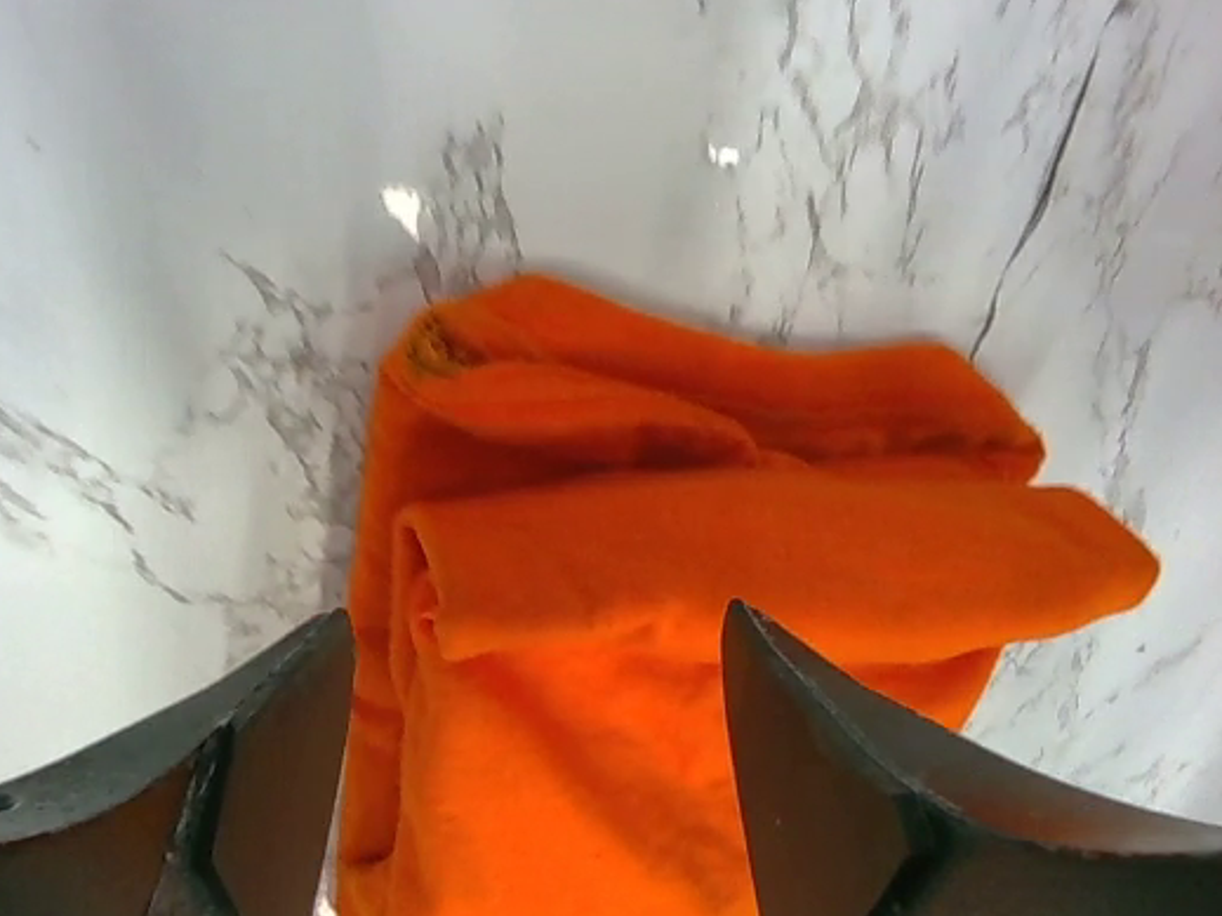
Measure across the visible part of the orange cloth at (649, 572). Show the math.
True size: about 19.3 cm
Opposite edges: (340, 845), (908, 344)
Apparent size = sqrt((908 - 340)^2 + (845 - 344)^2) = 757 px
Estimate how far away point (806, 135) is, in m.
0.199
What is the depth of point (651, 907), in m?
0.244
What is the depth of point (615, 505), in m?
0.184
